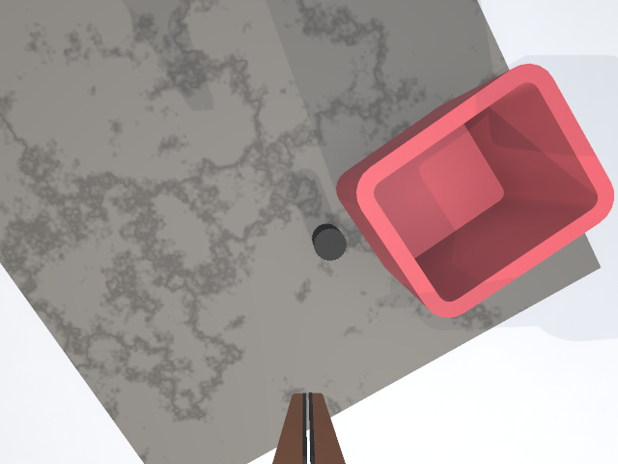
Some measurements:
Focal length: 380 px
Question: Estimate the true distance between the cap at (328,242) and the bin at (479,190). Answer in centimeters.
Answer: 10.2 cm

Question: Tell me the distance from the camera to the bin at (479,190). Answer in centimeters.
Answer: 23.5 cm

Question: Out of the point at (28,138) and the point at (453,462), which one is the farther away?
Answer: the point at (453,462)

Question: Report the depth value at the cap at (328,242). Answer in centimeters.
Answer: 21.3 cm

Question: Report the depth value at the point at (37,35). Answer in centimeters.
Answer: 21.6 cm

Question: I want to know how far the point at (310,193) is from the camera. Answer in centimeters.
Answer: 23.4 cm

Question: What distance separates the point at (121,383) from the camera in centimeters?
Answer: 24.6 cm

